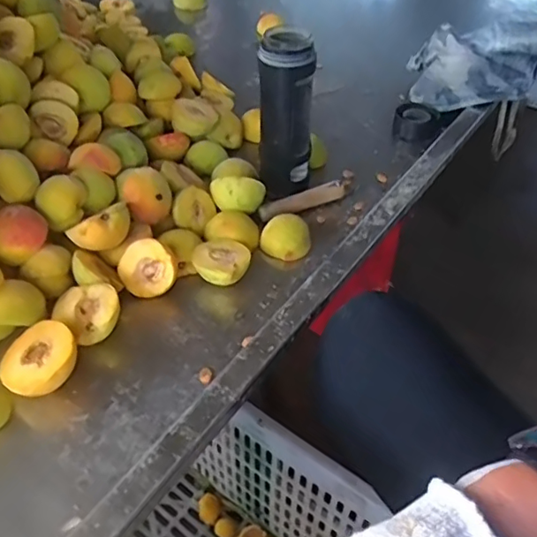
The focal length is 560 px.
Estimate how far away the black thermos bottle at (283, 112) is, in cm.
66.7
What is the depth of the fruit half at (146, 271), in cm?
60.0
